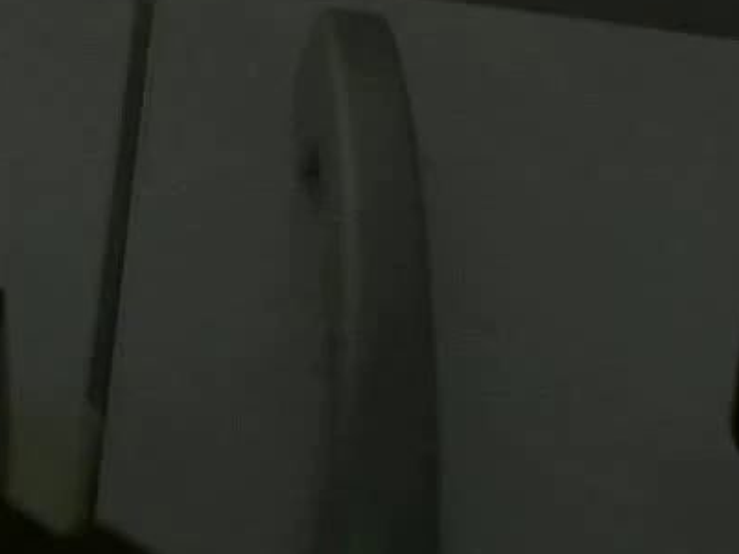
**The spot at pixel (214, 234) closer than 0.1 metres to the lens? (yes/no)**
no

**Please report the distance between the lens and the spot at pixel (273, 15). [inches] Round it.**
about 10 inches

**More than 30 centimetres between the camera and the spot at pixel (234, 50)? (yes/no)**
no

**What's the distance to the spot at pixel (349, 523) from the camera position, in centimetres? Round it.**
about 18 centimetres

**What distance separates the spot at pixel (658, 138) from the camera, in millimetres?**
about 268 millimetres

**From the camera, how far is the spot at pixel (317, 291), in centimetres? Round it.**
about 22 centimetres

